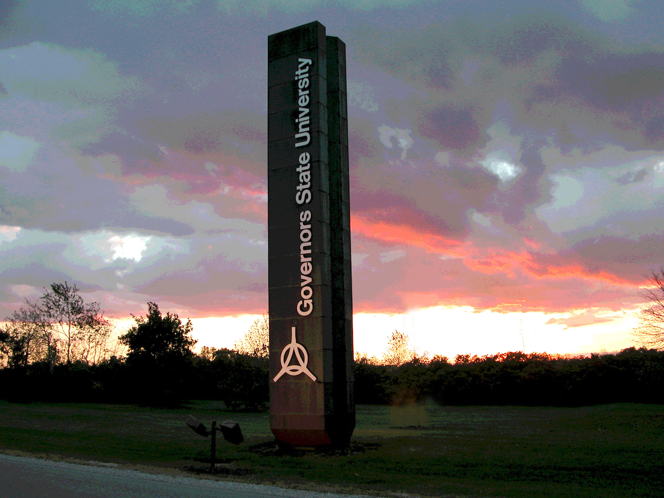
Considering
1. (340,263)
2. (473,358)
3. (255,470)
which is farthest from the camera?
(473,358)

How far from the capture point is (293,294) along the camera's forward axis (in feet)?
60.2

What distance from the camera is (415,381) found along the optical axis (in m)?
48.2

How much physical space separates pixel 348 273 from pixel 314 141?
4634 millimetres

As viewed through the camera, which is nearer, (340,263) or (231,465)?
(231,465)

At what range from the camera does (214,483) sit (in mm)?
12047

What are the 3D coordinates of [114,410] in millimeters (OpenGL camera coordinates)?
(-16156, -11999, -41125)

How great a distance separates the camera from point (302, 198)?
18.7 meters

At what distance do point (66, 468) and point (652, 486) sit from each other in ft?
45.1

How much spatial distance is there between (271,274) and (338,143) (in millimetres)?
5260

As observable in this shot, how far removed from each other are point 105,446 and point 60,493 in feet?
31.4

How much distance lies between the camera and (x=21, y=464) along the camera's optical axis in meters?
14.3

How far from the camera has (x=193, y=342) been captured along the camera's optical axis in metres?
48.2

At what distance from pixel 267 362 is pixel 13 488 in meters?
30.9

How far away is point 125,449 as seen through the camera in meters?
18.4

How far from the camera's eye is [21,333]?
60344 mm

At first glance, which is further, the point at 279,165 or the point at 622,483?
the point at 279,165

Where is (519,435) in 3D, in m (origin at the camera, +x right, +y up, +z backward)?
(7.40, -7.36, -21.84)

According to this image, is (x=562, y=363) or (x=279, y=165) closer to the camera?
(x=279, y=165)

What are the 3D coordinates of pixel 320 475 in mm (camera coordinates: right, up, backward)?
(-282, -5619, -13742)

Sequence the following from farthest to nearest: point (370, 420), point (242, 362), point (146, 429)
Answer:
1. point (242, 362)
2. point (370, 420)
3. point (146, 429)

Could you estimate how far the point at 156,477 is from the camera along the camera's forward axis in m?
12.6

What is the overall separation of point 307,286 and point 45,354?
175ft
